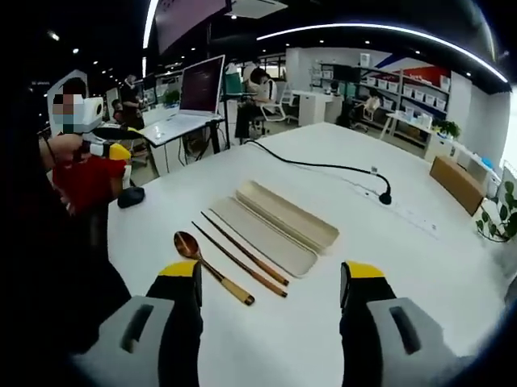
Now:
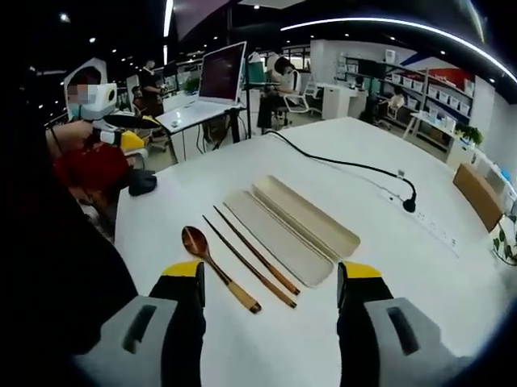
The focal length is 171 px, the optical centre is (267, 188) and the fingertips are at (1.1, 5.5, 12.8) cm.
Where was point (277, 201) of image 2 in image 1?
[260, 204]
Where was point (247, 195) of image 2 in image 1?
[231, 200]
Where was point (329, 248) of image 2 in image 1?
[312, 241]
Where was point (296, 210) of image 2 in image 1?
[279, 210]
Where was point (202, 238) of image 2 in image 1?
[193, 241]
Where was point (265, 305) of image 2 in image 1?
[258, 297]
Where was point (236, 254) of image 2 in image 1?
[226, 253]
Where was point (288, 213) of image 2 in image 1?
[271, 213]
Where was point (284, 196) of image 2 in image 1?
[266, 198]
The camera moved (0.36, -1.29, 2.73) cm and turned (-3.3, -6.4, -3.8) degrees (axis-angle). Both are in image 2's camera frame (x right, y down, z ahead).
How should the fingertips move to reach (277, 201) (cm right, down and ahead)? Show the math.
Match in image 1: (260, 204)
Lens distortion: small
Without the rotation = (260, 204) rotated by (3.3, 6.4, 3.8) degrees = (278, 194)
Shift in y = 194 - 201 = -7 px, too small to triangulate
Estimated depth ≈ 32.3 cm
Right of the camera = (x - centre x) × depth / focal length = (277 - 267) × 32.3 / 171 = 1.9 cm
Down from the camera = (y - centre y) × depth / focal length = (201 - 188) × 32.3 / 171 = 2.5 cm
From the fingertips = (right, down, depth) - fingertips = (1.9, 2.5, 32.3) - (1.1, 5.5, 12.8) = (0.8, -3.0, 19.5) cm
If I closed now, would that point be between the fingertips? no
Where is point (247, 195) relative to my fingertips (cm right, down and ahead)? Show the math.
Match in image 1: (231, 200)
Lens distortion: small
Without the rotation = (231, 200) rotated by (3.3, 6.4, 3.8) degrees = (250, 188)
Shift in y = 188 - 195 = -7 px, too small to triangulate
Estimated depth ≈ 36.0 cm
Right of the camera = (x - centre x) × depth / focal length = (247 - 267) × 36.0 / 171 = -4.2 cm
Down from the camera = (y - centre y) × depth / focal length = (195 - 188) × 36.0 / 171 = 1.5 cm
From the fingertips = (right, down, depth) - fingertips = (-4.2, 1.5, 36.0) - (1.1, 5.5, 12.8) = (-5.3, -4.0, 23.2) cm
If I closed now, would that point be between the fingertips? no
